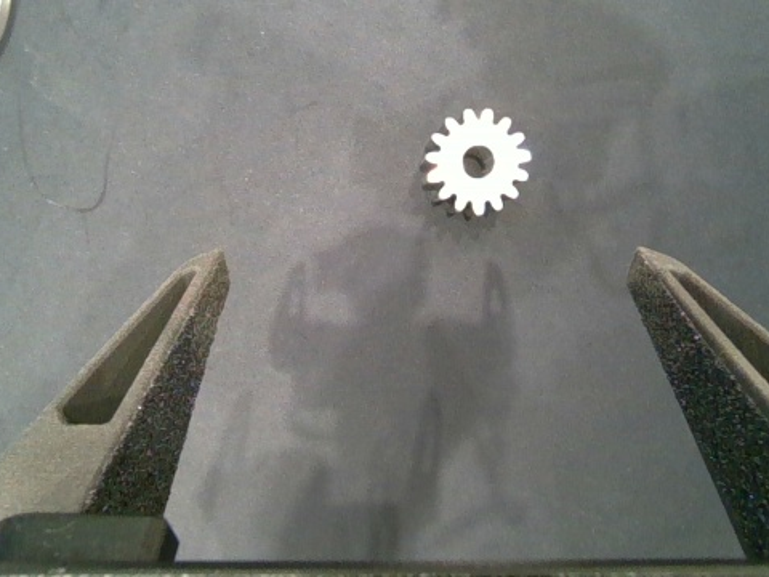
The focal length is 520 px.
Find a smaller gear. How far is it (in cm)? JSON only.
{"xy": [478, 159], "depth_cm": 26.9}
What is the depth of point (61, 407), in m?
0.08
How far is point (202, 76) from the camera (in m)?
0.27
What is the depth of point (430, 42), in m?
0.27
